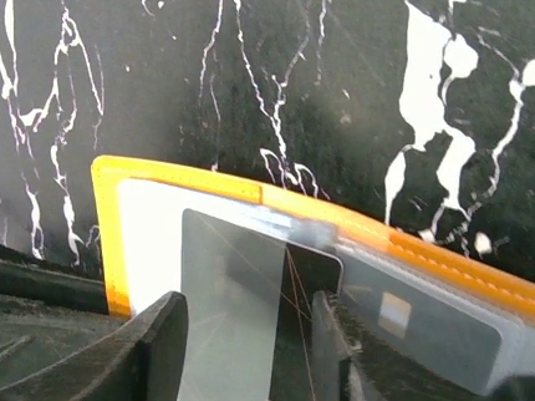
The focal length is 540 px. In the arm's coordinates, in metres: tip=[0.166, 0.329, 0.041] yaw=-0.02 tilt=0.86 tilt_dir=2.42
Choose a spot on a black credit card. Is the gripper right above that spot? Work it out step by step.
Black credit card: pixel (302, 372)
Spot straight below the gripper: (276, 288)
Error right in the image ~ 0.008 m
Error up in the image ~ -0.028 m
Image right, in the arm's axes = (cos(yaw), sin(yaw)) = (cos(-0.02), sin(-0.02)) = (1.000, -0.020)
Image up, in the arm's axes = (-sin(yaw), cos(yaw)) = (0.020, 1.000)
Move = error right * image right + error up * image up = 0.008 * (1.000, -0.020) + (-0.028) * (0.020, 1.000) = (0.007, -0.028) m
Target = tip + move = (0.166, 0.329) + (0.007, -0.028) = (0.173, 0.301) m
Distance to move = sqrt(0.007**2 + (-0.028)**2) = 0.029 m
Lined up (within 0.02 m)? 0.029 >= 0.02, so no
